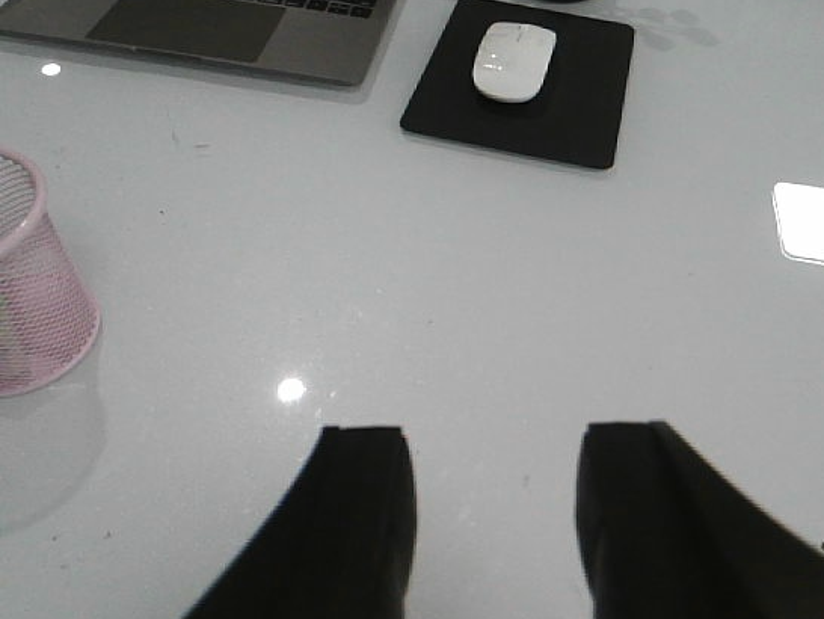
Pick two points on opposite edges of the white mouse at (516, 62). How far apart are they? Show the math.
Real size ≈ 5.7 cm
Edge pixels: (477, 50), (545, 72)
Size in pixels = sqrt((545 - 477)^2 + (72 - 50)^2) = 71 px
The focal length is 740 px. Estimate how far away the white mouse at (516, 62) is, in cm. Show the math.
Distance = focal length * real size / size in pixels = 740 * 5.7 / 71 = 59.4 cm
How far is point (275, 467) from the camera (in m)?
0.38
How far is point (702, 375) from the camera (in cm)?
43.5
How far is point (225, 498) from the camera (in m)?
0.36
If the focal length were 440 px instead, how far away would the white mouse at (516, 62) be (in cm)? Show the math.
Distance = focal length * real size / size in pixels = 440 * 5.7 / 71 = 35.3 cm
